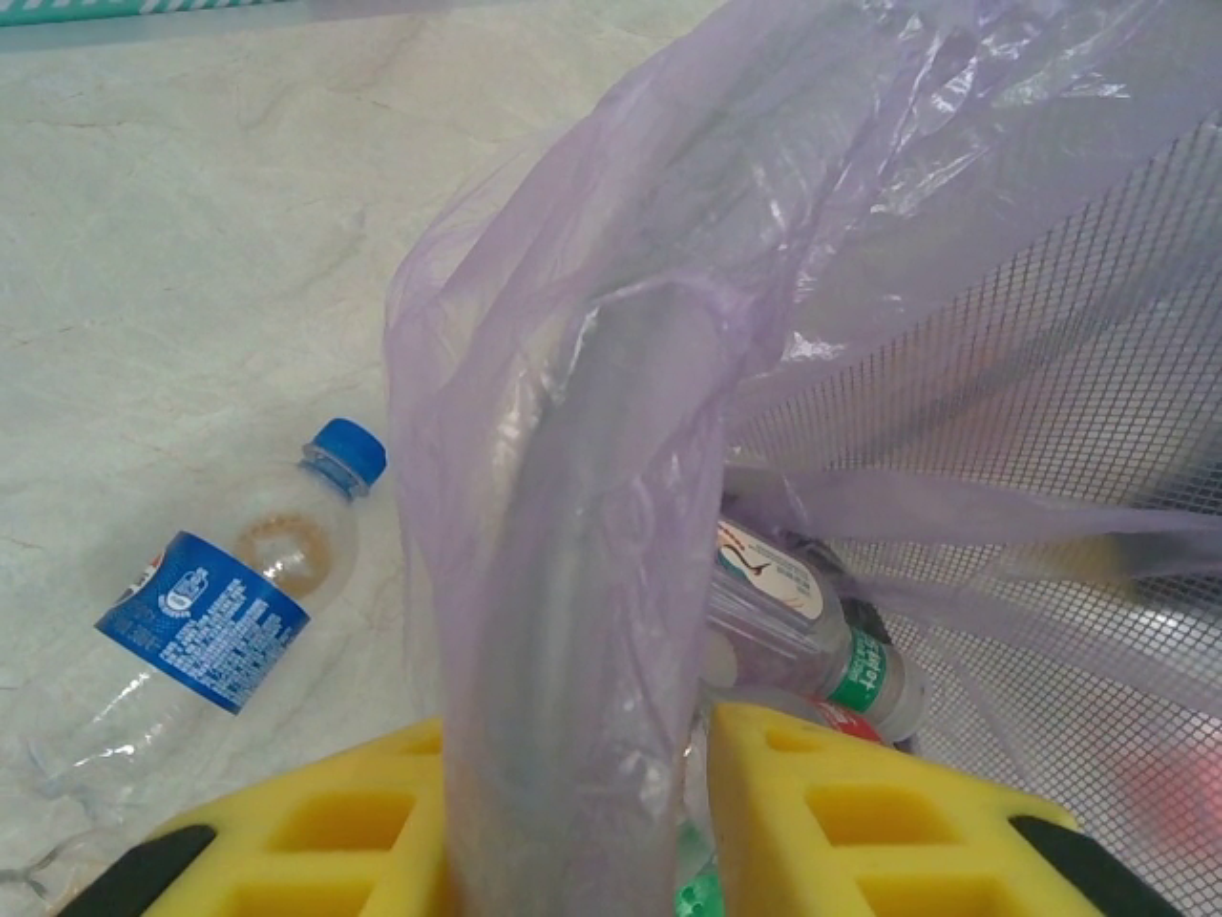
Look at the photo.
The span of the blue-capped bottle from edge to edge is 5 centimetres.
